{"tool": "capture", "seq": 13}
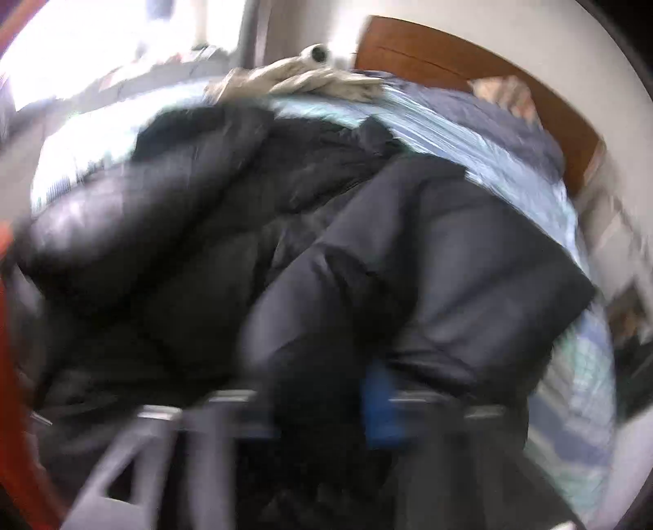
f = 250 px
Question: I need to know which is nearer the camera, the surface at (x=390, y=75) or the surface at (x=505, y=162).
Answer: Going with the surface at (x=505, y=162).

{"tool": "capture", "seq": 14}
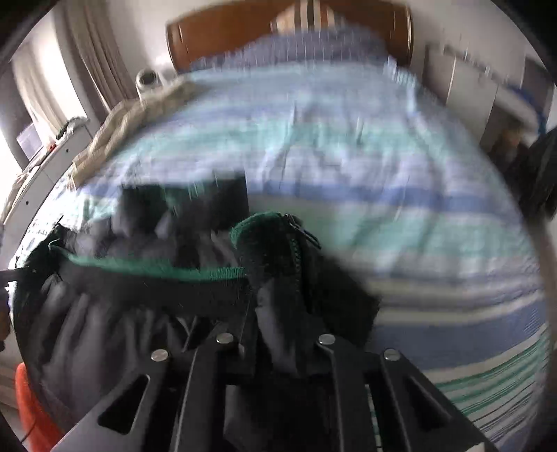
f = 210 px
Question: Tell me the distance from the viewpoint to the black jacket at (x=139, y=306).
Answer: 0.188 meters, roughly.

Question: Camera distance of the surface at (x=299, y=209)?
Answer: I'd estimate 0.269 meters.

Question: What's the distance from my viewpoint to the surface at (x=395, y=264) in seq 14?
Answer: Looks like 0.211 meters.

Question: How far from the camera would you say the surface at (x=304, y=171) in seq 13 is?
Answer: The depth is 0.238 meters.

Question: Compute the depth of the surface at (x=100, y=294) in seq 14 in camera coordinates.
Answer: About 0.187 meters.

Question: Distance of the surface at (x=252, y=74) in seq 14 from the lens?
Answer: About 0.776 meters from the camera.

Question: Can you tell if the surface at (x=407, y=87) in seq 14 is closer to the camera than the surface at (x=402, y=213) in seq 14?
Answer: nope

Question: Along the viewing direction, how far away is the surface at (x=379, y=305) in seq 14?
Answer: Roughly 0.189 meters.

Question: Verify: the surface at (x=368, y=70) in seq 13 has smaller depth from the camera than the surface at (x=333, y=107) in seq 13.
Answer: nope

